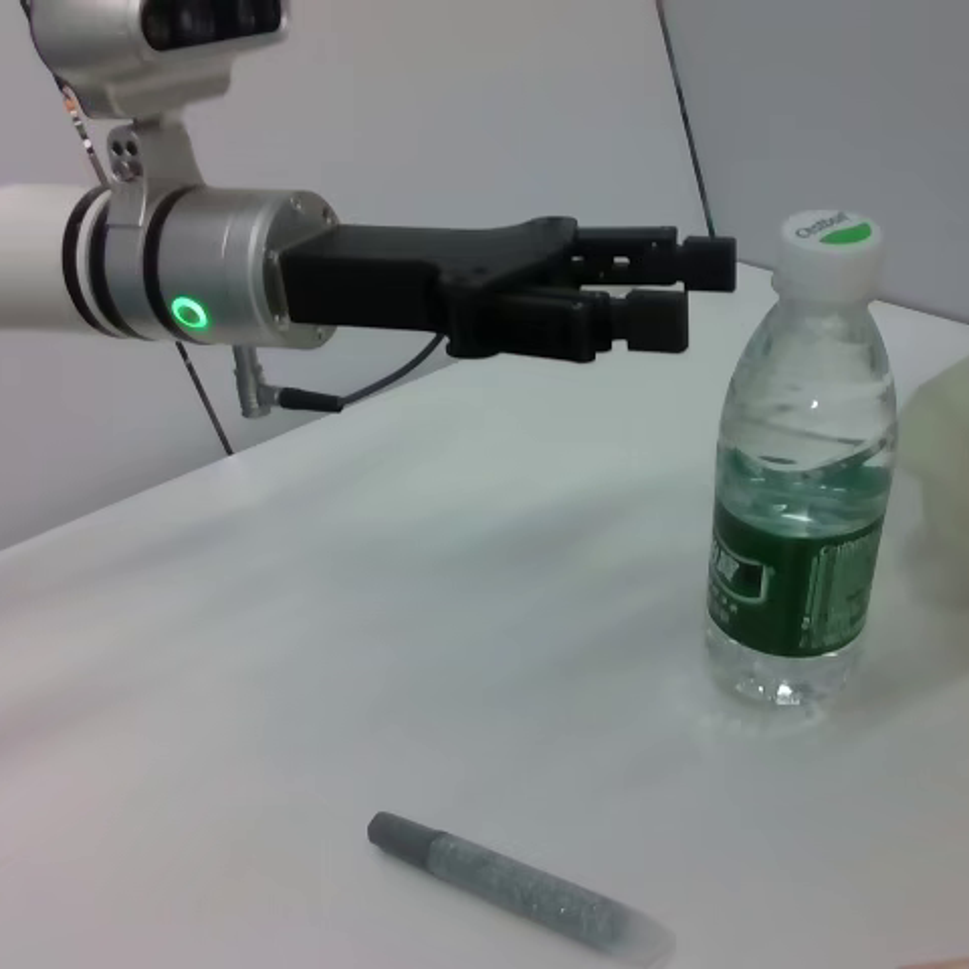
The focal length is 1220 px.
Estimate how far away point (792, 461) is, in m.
0.39
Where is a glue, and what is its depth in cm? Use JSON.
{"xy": [513, 885], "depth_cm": 39.8}
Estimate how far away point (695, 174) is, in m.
0.95
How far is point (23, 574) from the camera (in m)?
0.76
